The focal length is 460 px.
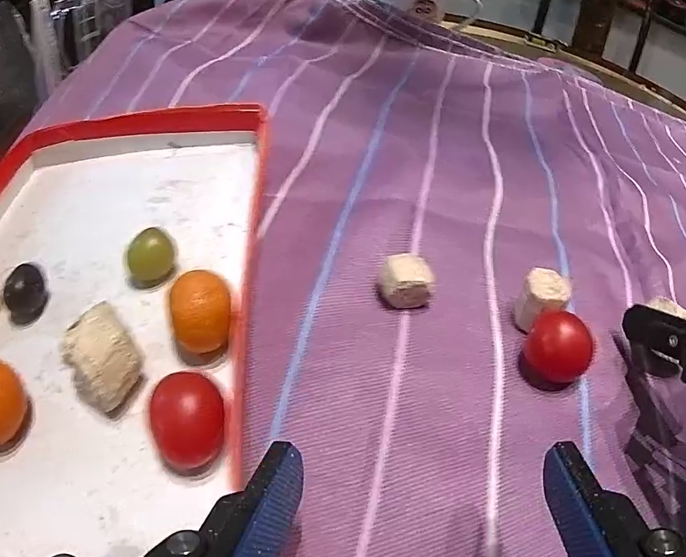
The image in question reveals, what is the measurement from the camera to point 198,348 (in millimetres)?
177

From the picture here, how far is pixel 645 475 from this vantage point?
15.3 cm

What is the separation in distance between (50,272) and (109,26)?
0.426 meters

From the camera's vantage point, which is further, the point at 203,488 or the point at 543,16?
the point at 543,16

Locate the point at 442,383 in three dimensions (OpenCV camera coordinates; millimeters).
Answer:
(42, 44, 188)

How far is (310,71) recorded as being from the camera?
15.03 inches

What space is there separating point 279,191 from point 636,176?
0.303 m

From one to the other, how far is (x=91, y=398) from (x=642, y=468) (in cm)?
24.1

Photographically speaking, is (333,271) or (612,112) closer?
(333,271)

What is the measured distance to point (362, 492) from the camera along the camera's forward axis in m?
0.153

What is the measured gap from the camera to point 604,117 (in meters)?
0.436

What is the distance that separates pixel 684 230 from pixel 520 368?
0.733 feet

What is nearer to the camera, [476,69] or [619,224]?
[619,224]

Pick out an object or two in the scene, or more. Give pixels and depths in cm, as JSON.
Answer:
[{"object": "red tray", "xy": [52, 133], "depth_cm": 29.5}]

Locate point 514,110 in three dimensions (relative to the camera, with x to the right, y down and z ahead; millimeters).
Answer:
(157, -165, 400)

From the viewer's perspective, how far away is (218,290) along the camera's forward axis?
180mm

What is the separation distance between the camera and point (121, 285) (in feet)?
0.721

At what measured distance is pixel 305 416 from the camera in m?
0.175
